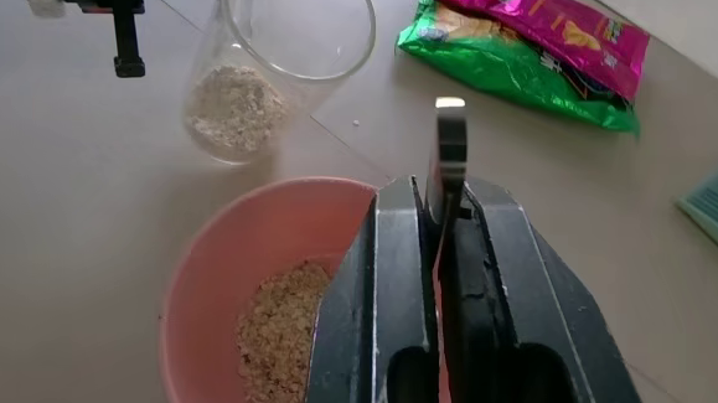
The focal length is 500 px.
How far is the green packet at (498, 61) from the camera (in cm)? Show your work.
True size ≈ 21.1 cm
Endpoints: (415, 20), (637, 130)
Size in the image = √((637 - 415)² + (130 - 20)²) = 248 px
Distance from the camera = focal length × true size / size in the image = 500 × 21.1 / 248 = 42.5 cm
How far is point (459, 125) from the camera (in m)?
0.065
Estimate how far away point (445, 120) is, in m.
0.065
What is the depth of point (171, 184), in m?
0.273
